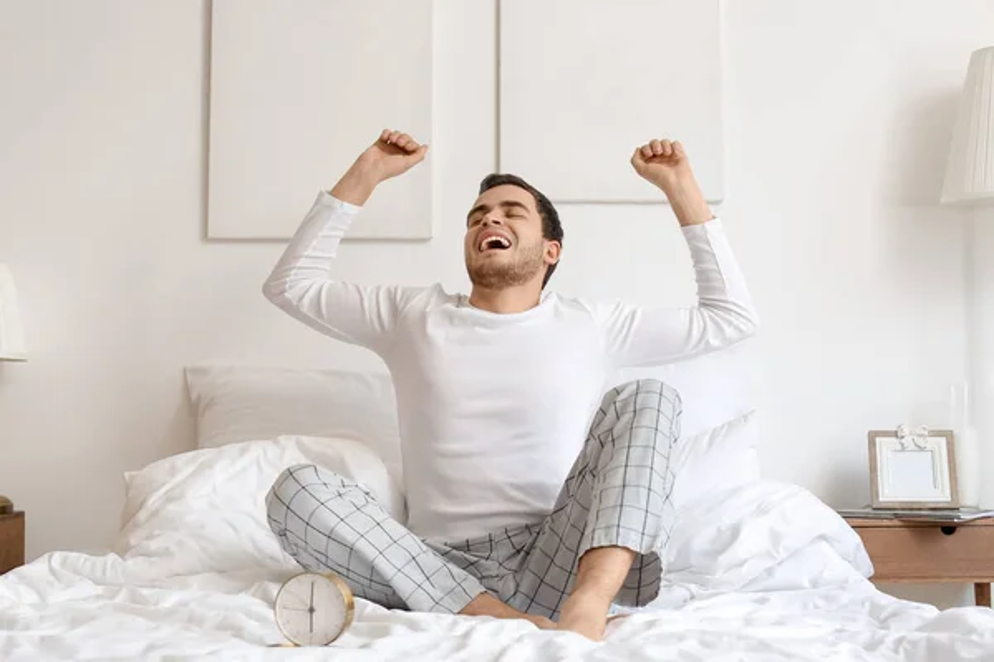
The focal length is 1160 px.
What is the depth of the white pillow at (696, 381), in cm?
268.8
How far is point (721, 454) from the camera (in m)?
2.45
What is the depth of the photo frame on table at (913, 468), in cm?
267.2
